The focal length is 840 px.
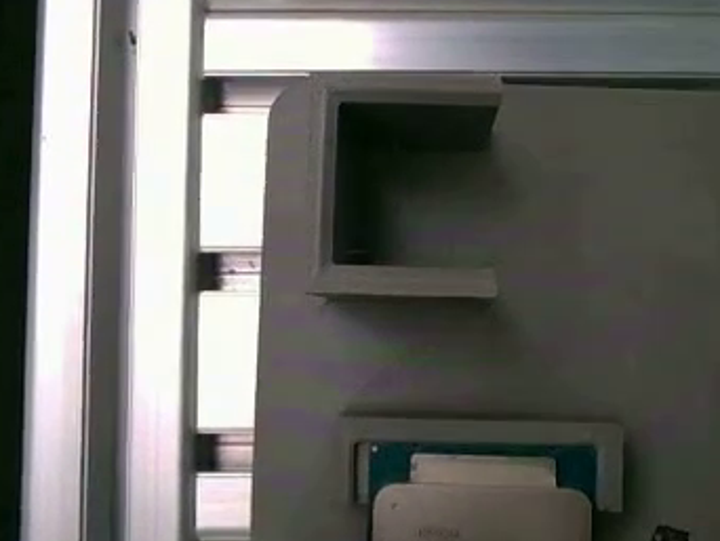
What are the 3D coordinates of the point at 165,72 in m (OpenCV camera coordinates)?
(-0.044, -0.045, 0.193)

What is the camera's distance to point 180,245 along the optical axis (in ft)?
0.627

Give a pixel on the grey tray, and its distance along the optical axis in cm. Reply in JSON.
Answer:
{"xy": [714, 365], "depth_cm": 17.4}

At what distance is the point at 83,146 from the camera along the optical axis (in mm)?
193

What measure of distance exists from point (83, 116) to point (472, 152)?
0.088 meters

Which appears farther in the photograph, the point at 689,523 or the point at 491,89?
the point at 689,523

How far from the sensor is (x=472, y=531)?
16.1 cm

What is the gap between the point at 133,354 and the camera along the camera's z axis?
0.628 ft

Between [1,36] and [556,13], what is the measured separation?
1.044m

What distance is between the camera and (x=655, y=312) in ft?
0.576

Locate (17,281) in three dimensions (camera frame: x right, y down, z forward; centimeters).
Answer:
(-41.8, 1.2, 106.4)

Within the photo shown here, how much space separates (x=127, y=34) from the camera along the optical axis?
19.6 centimetres

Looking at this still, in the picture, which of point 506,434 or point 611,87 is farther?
point 611,87

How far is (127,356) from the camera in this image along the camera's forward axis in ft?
0.631

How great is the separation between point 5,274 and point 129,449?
3.135ft

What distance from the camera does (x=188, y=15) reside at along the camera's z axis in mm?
193

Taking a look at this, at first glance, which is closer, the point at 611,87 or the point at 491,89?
the point at 491,89

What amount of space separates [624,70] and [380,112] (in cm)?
6.8
